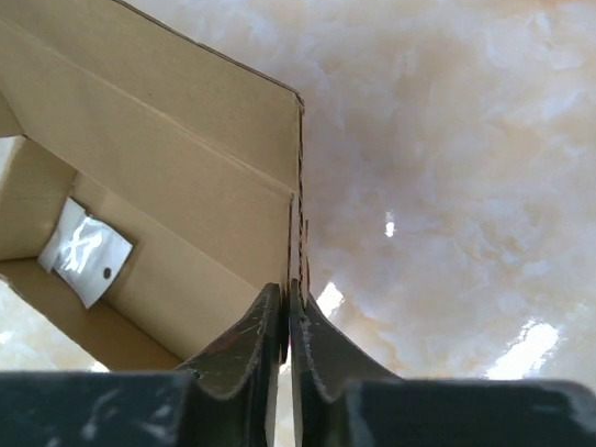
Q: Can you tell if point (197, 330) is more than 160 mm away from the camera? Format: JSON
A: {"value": true}
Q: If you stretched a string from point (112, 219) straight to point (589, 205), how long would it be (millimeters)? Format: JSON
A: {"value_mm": 280}
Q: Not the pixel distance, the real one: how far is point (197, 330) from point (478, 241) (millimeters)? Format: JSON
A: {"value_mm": 177}
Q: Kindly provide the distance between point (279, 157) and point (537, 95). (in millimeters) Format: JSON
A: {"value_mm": 161}
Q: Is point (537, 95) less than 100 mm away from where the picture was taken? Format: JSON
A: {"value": false}
